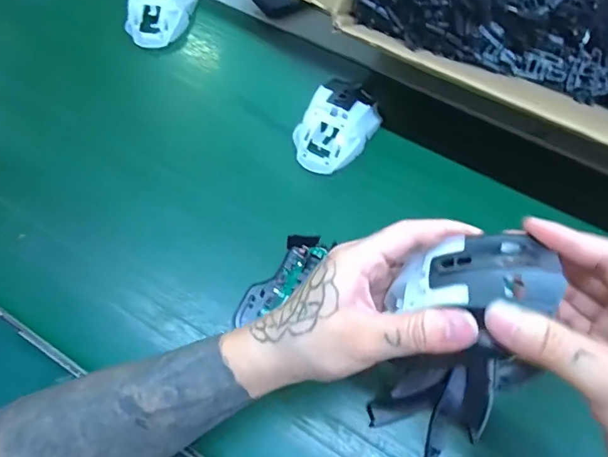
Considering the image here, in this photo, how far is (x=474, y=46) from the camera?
39.7 cm

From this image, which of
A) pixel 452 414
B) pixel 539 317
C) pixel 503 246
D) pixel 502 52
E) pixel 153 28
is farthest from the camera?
pixel 153 28

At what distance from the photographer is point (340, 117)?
0.44m

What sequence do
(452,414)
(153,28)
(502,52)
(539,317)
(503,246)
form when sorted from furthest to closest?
1. (153,28)
2. (502,52)
3. (452,414)
4. (503,246)
5. (539,317)

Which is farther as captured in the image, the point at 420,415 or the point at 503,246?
the point at 420,415

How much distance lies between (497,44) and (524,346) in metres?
0.29

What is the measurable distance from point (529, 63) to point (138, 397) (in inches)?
16.86

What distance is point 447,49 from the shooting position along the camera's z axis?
38.4 cm

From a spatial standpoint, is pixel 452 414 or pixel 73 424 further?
pixel 452 414

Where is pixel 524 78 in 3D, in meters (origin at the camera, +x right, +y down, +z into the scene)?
(0.210, -0.143, 0.436)

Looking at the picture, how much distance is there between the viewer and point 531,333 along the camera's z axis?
0.711 ft

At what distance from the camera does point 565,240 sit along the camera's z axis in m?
0.25

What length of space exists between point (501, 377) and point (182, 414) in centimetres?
23.3

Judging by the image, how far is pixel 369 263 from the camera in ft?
0.87

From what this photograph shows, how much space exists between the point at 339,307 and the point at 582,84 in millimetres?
349

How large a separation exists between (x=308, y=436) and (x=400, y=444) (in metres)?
0.07

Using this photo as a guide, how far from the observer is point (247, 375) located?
270 millimetres

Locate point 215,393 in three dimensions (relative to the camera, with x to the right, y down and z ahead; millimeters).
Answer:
(-51, 95, 275)

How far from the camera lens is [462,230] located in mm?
277

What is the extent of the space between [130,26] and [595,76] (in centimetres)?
48.3

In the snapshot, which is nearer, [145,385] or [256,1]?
[145,385]

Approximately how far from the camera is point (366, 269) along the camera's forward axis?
10.41 inches

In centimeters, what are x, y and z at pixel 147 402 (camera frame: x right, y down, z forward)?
(-8.9, 9.9, 27.4)
